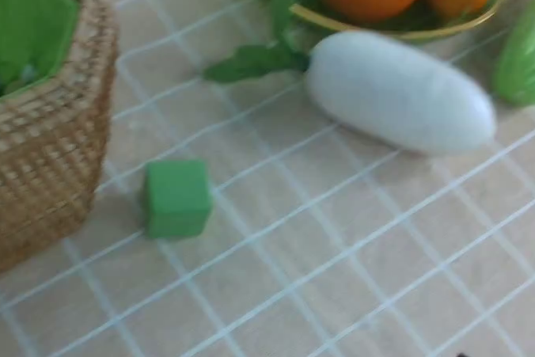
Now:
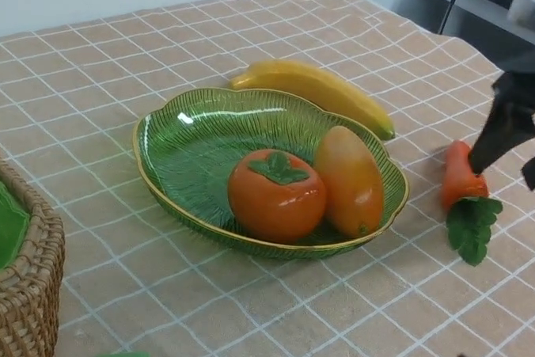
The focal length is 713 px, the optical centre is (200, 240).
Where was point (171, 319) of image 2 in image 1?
[232, 114]
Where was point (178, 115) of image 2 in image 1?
out of view
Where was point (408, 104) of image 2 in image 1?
out of view
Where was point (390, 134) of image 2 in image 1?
out of view
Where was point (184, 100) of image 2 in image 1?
out of view
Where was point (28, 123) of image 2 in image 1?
out of view
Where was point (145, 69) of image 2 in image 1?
out of view
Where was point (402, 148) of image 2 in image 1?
out of view
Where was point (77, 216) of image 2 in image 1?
out of view
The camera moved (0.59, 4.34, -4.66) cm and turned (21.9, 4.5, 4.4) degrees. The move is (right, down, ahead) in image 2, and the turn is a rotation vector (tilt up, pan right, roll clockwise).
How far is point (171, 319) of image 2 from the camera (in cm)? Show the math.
Same point in image 1: (232, 114)
Lens distortion: small
With the camera's turn undone = (232, 114) rotated by (-21.9, -4.5, -4.4) degrees = (176, 390)
Parallax in y = 390 - 319 = 71 px
Pixels from centre = 390 - 240 = 150 px
Depth = (focal length · move down - pixels from centre · move ahead) / parallax = (713 · 4.34 - 150 · (-4.66)) / 71 = (3094.42 - (-699)) / 71 = 3793.42 / 71 = 53.4 cm
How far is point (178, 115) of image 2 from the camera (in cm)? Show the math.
Same point in image 1: out of view, so can't triangulate
Depth ≈ 70.7 cm
